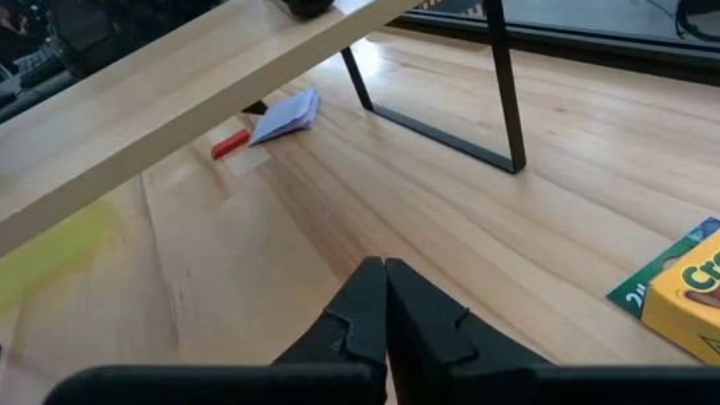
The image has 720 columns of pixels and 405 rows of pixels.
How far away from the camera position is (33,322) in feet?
1.082

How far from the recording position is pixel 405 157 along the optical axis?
0.341 meters

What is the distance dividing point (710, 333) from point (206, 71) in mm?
228

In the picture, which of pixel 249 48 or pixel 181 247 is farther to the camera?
pixel 181 247

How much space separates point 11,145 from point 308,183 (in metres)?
0.197

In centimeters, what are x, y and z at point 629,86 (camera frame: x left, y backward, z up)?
(-19.6, -31.9, 8.4)

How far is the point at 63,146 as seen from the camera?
0.190 meters

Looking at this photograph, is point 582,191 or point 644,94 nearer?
point 582,191

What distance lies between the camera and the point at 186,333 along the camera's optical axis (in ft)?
0.876

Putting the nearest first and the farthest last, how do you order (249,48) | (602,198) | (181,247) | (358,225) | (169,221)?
(249,48)
(602,198)
(358,225)
(181,247)
(169,221)

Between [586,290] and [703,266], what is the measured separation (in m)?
0.049

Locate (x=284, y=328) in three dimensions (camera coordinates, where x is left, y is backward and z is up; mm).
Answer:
(43, -246, -72)

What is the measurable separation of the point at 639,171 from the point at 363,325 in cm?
24.7

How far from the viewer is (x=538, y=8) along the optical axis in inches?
103.04

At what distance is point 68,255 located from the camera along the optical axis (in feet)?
1.293

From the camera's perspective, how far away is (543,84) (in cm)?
35.9

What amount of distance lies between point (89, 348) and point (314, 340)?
0.965 feet

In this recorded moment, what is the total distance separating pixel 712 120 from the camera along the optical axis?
0.875ft

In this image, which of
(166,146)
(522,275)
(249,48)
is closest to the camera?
(166,146)

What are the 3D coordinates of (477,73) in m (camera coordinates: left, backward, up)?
(-0.111, -0.412, 0.122)

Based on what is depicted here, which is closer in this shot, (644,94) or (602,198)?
(602,198)

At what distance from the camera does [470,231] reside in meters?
0.257

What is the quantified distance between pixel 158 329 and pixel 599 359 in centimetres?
25.2
